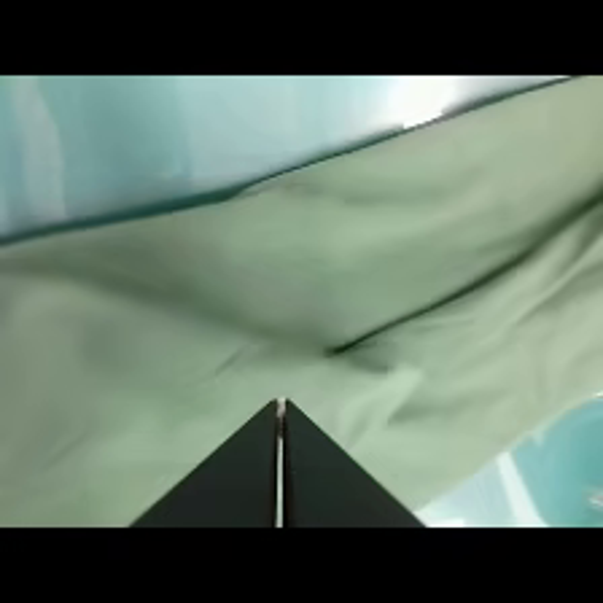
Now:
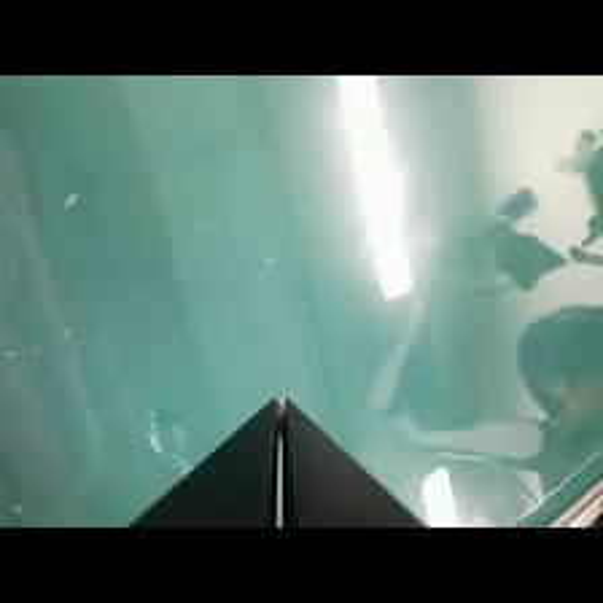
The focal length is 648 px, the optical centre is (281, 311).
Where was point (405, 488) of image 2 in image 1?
out of view
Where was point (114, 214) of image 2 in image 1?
out of view
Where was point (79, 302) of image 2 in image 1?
out of view
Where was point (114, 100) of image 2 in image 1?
out of view
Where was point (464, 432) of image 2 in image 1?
out of view
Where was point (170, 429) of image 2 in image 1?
out of view
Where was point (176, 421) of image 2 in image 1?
out of view
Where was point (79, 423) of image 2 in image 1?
out of view
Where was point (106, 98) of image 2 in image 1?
out of view
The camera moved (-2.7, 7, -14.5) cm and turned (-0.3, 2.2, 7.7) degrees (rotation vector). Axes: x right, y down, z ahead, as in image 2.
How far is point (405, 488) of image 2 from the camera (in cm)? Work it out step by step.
Same point in image 1: out of view, so can't triangulate
Estimated depth: about 53.5 cm
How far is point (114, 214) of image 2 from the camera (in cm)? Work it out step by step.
Same point in image 1: out of view, so can't triangulate
Estimated depth: about 37.5 cm
